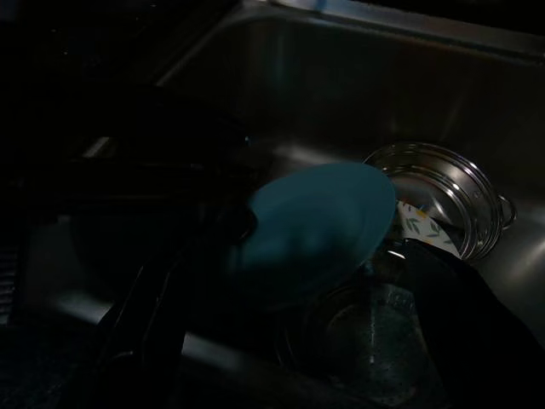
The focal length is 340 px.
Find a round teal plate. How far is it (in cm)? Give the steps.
Pixel: (324, 216)
Edges: (228, 271), (393, 188)
Apparent size = sqrt((393 - 228)^2 + (271 - 188)^2) = 185 px
True size: about 16.1 cm
Distance = focal length * true size / apparent size = 340 * 16.1 / 185 = 29.6 cm
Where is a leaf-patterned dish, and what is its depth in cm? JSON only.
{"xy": [413, 223], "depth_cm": 36.7}
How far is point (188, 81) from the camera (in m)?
0.312
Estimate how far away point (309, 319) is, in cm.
30.6
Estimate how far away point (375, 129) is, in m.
0.452
